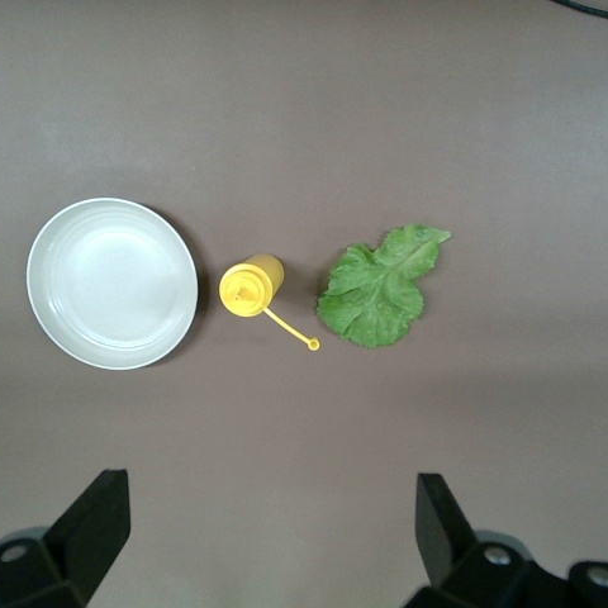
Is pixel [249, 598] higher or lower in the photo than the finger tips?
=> lower
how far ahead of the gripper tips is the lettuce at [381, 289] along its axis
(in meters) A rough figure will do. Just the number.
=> 0.41
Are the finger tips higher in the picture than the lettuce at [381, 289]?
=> no
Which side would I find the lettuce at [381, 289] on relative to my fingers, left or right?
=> right
